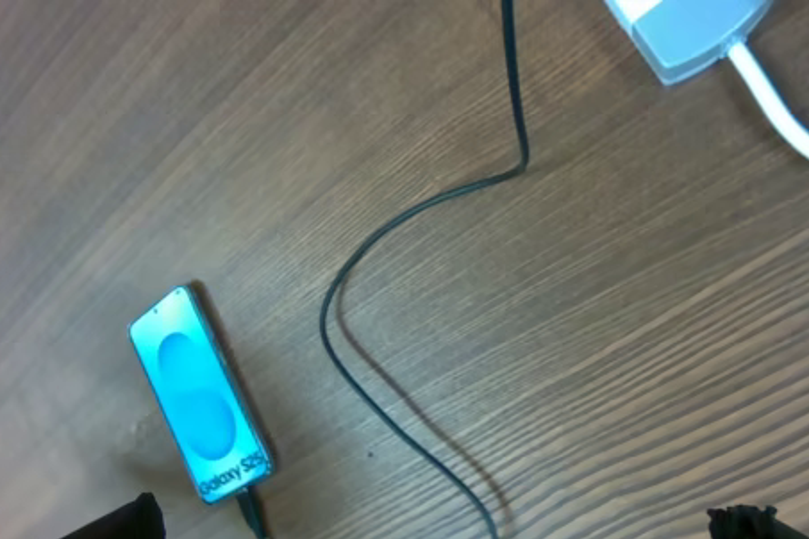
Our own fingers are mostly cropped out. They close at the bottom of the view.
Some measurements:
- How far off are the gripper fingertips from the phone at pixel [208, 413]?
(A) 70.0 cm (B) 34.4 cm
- (B) 34.4 cm
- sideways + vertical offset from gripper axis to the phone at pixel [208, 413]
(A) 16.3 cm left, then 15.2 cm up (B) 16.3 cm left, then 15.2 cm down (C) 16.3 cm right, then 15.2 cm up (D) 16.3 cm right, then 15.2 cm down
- (B) 16.3 cm left, then 15.2 cm down
